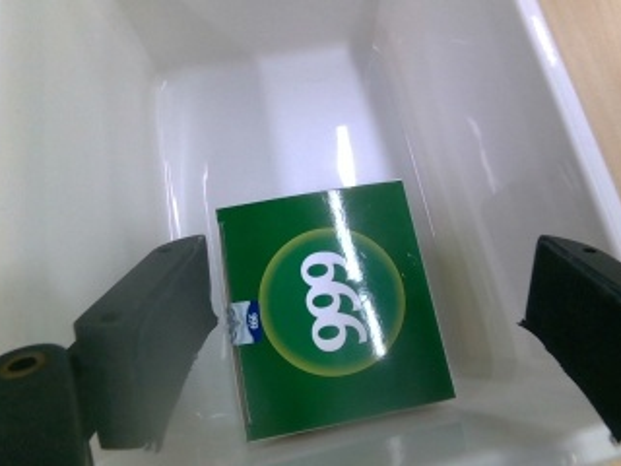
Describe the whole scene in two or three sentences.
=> A flat green box with large white digits on its top lies inside a white plastic bin. Dark gripper fingers reach in from the left and right, and a wood-coloured surface shows at the upper right corner.
how far away is the bin near 45,146 from the camera in this shot
(in centimeters) No need to be exact.
=> It's 15 cm away.
closest to cam between the green box near 334,303 and the surface at 142,418?
=> That would be the surface at 142,418.
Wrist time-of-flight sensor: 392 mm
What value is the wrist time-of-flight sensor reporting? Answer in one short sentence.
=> The wrist time-of-flight sensor reports 392 mm.
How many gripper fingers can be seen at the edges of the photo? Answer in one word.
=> Two
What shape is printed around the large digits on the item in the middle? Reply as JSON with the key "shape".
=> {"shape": "circle"}
The surface at 509,162 — depth? (in centimeters) No need to be exact.
=> It's roughly 16 cm from the lens.
What is the distance between the green box near 334,303 and the surface at 425,37, measured point to point? (in centimeters) No need to be exact.
=> ~15 cm
